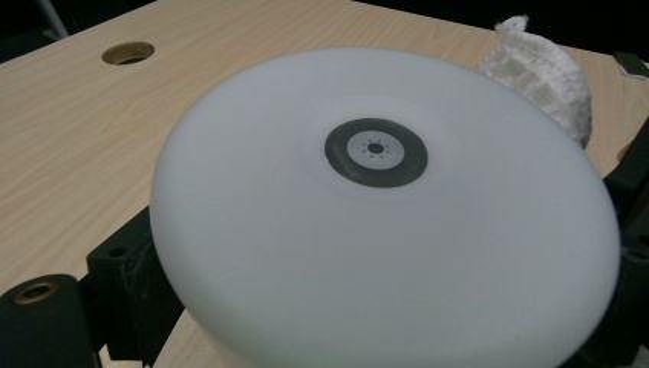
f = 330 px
Q1. which is deeper the point at (80, 342) or the point at (22, 117)
A1. The point at (22, 117)

Q2. the point at (19, 98) vs the point at (473, 213), which is further away
A2. The point at (19, 98)

Q3. Work out whether the point at (349, 121) or the point at (496, 259) is the more distant one.
A3. The point at (349, 121)

Q4. What's the range from the camera to the point at (357, 192)? No need to be exact.
A4. ~57 mm

Q5. Between the point at (496, 259) and the point at (357, 192), how far is it? No need to be exact.
A5. ~23 mm

